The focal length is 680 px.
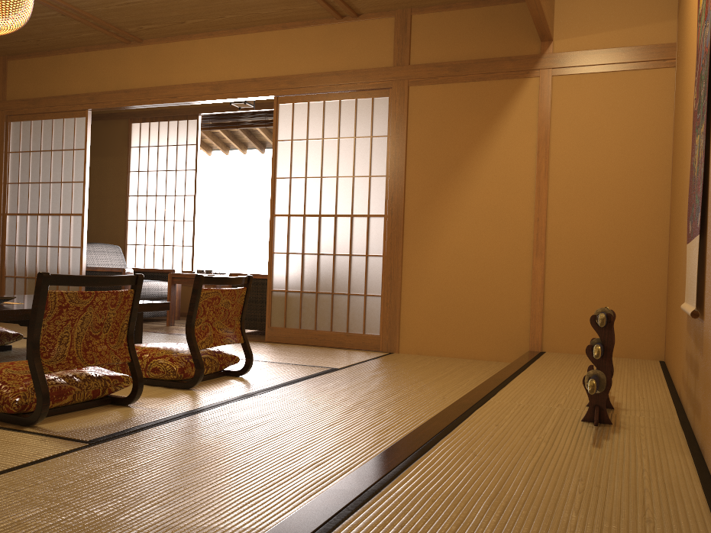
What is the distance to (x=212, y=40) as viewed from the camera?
219 inches

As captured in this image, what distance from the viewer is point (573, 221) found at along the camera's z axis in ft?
14.7

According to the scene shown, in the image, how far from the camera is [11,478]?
5.94 feet

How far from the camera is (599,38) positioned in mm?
4431

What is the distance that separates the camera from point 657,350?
4264mm

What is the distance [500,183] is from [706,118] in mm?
2418

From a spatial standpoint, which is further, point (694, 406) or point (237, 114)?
point (237, 114)

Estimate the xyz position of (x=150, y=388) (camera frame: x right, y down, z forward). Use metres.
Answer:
(-0.97, 0.57, 3.18)

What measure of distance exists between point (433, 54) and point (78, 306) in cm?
329

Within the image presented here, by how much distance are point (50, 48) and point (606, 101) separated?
4.82 metres

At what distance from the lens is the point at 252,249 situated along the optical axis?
14346mm

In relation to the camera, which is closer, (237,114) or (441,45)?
(441,45)

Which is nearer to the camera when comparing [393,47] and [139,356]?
[139,356]

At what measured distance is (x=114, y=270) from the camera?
6346 mm

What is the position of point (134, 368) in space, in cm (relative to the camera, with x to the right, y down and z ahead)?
(-89, 41, 274)

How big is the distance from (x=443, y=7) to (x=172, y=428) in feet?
12.0

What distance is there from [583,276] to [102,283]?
3087mm

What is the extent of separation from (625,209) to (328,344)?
7.55 ft

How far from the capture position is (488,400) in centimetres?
270

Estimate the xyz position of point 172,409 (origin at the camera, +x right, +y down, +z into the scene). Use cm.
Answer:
(-74, 58, 274)

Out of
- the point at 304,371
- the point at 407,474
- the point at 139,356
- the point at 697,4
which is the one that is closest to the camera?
the point at 407,474

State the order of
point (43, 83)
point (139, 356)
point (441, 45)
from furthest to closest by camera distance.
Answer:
point (43, 83) → point (441, 45) → point (139, 356)

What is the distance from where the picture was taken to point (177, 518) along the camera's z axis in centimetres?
157
